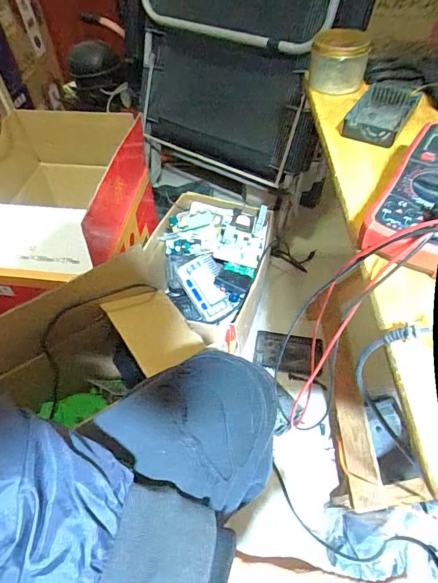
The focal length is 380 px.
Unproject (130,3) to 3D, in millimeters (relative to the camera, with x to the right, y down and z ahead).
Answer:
(-226, -733, 976)

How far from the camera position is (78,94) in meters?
1.329

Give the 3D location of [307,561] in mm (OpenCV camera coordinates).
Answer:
(151, 461, 653)

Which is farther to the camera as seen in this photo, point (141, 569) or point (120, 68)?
point (120, 68)

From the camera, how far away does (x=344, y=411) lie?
0.737 meters

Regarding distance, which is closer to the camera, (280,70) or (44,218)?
(44,218)

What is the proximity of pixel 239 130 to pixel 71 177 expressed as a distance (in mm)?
443

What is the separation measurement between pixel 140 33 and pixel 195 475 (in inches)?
43.02

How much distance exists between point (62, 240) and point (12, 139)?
0.371 m

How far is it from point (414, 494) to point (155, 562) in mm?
494

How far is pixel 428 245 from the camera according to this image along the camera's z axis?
0.323 meters

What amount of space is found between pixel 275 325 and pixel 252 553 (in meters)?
0.538

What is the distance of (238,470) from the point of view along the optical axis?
33.7cm

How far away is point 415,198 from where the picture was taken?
13.92 inches

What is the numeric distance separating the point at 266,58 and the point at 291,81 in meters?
0.072

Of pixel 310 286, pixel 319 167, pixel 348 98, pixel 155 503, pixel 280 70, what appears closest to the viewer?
pixel 155 503

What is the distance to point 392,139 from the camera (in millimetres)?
481

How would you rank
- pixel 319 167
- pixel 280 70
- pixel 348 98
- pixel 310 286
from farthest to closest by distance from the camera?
pixel 310 286 > pixel 319 167 > pixel 280 70 > pixel 348 98

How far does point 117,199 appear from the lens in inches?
30.45

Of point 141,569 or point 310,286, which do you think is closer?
point 141,569

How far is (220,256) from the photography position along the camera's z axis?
34.54 inches

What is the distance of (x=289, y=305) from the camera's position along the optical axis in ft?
3.489

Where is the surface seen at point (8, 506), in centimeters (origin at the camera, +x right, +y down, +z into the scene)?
(-13.4, 13.8, 24.6)
